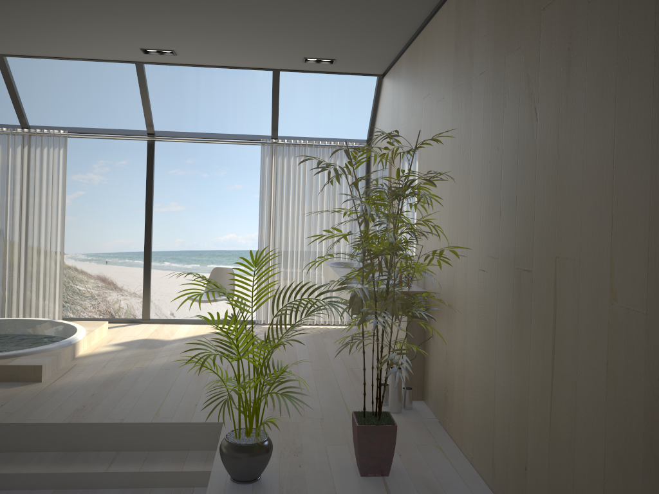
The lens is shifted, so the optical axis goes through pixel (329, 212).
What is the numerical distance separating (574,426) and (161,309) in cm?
1544

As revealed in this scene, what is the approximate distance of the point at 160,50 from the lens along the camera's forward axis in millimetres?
5238

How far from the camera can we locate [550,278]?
222cm

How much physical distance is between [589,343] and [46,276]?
227 inches

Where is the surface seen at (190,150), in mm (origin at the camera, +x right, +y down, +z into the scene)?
(-4012, -1805, 16404)

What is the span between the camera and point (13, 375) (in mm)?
4153

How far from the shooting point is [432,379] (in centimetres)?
381

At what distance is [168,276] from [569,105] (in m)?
15.4

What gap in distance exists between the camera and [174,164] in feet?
53.5

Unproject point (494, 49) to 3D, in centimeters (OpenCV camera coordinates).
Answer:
(83, -83, 287)

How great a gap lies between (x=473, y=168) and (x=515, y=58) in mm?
695

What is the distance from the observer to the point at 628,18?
5.81 ft

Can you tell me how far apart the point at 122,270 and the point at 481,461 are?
572 inches

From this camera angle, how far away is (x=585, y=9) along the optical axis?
2022 millimetres

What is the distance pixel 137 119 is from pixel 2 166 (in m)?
10.3

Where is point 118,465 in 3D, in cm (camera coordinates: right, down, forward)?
(-121, 144, 325)

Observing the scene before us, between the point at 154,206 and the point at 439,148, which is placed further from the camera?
the point at 154,206

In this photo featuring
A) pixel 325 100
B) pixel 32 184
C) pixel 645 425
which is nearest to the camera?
pixel 645 425

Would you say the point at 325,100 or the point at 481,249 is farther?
the point at 325,100

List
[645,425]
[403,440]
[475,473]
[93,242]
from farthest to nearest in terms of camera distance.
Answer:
[93,242] > [403,440] > [475,473] > [645,425]

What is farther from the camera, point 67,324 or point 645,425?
point 67,324

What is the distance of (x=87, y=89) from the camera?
15340mm

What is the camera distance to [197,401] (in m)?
3.86
